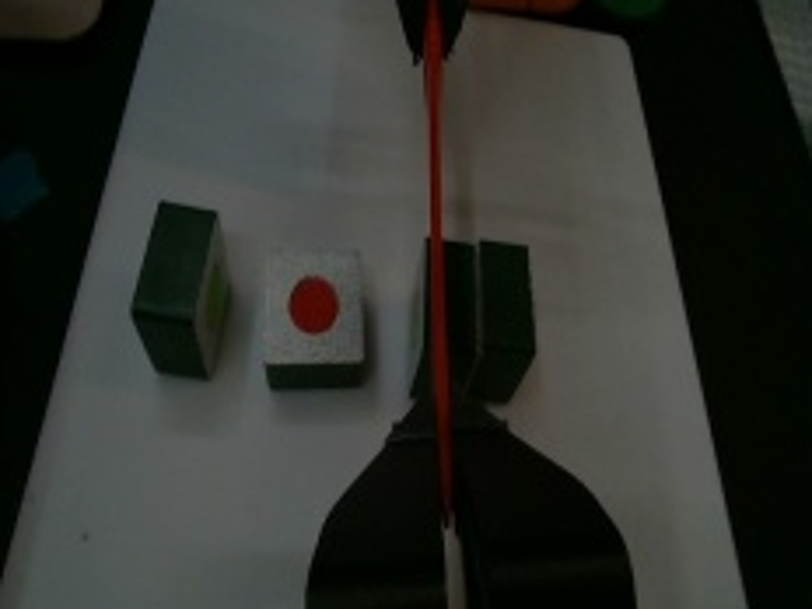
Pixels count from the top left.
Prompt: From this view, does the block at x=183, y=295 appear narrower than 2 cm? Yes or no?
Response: no

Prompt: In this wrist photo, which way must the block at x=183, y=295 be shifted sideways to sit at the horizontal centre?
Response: right

